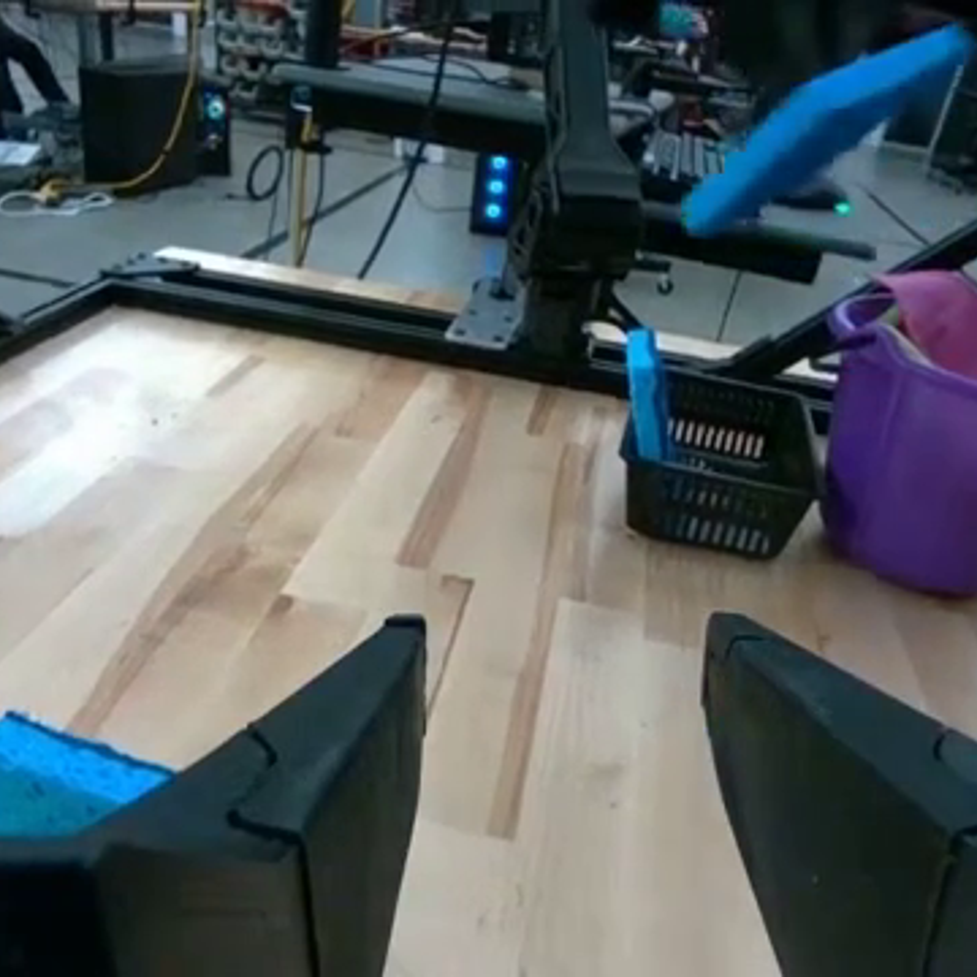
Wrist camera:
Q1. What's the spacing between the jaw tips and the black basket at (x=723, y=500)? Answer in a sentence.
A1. The Euclidean distance from the gripper fingertips to the black basket at (x=723, y=500) is 39.4 cm.

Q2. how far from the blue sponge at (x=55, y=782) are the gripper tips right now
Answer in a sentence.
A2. The distance separating the blue sponge at (x=55, y=782) from the fingertips is 19.1 cm.

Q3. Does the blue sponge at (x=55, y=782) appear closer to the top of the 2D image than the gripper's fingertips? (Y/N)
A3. N.

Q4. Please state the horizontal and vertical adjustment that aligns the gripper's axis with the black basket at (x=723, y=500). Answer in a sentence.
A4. To center the black basket at (x=723, y=500) on the tool axis, the gripper moves 11.5 cm to the right and 11.3 cm down.

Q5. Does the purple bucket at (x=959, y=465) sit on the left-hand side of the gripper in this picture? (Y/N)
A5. N

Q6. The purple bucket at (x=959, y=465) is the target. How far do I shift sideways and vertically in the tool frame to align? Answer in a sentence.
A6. Aligning the claw with the purple bucket at (x=959, y=465) in the tool frame takes 22.1 cm to the right and 7.9 cm down.

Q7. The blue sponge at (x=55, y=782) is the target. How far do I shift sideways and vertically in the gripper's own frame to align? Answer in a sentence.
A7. Aligning the claw with the blue sponge at (x=55, y=782) in gripper coordinates takes 12.9 cm to the left and 9.9 cm down.

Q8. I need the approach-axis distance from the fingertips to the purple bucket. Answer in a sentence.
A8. For the fingertips to be even with the purple bucket, the arm must advance 32.1 cm.

